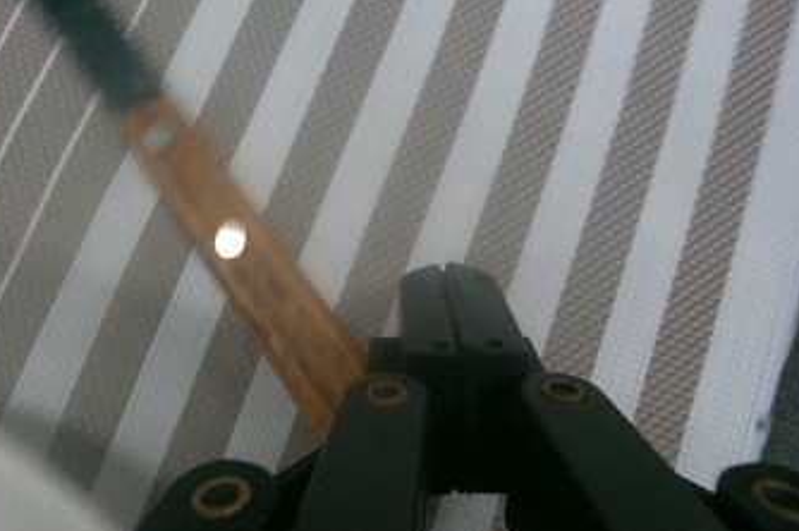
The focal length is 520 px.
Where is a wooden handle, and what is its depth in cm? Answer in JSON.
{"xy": [249, 269], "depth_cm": 10.9}
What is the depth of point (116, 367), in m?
0.110
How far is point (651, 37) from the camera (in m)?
0.124
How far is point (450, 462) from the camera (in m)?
0.076
